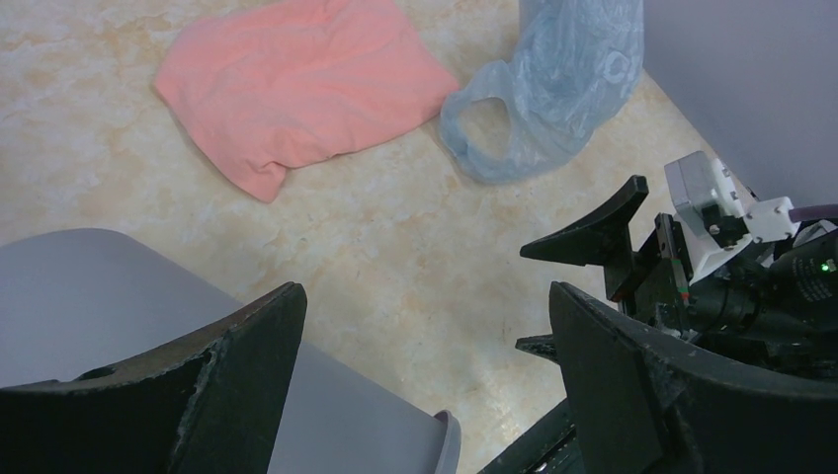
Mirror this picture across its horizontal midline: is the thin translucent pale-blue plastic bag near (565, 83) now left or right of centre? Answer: right
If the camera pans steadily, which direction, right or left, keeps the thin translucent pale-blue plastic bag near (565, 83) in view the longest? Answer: right
